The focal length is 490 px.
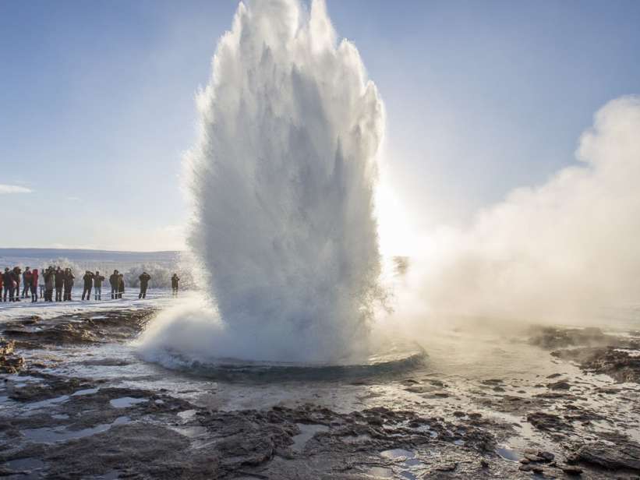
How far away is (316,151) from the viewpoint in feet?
32.8

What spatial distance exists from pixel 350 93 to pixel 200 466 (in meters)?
8.50

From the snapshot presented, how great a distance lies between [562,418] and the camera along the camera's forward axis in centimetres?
590

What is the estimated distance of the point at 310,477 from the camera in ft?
13.4

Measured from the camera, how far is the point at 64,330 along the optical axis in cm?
1279

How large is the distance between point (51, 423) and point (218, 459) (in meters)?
2.22

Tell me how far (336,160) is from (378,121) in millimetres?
1965

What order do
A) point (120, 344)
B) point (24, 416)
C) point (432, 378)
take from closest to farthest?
point (24, 416) → point (432, 378) → point (120, 344)

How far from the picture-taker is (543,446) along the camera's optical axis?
4936 millimetres

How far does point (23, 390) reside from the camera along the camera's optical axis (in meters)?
6.63

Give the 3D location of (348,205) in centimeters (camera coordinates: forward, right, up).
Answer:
(1011, 59, 73)

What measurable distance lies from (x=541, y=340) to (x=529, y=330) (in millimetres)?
2010

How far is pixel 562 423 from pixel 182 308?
37.6 ft

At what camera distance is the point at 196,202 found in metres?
10.9

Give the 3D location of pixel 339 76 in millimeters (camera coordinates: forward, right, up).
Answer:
(10601, 417, 3562)

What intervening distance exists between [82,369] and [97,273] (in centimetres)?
2321

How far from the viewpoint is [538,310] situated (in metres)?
22.0

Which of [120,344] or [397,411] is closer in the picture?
[397,411]

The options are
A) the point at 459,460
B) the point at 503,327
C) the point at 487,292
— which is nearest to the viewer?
the point at 459,460

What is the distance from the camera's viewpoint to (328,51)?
10492 mm

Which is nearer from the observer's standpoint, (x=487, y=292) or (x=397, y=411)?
(x=397, y=411)

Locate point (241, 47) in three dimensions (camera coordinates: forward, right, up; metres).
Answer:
(10.86, -1.77, 4.33)
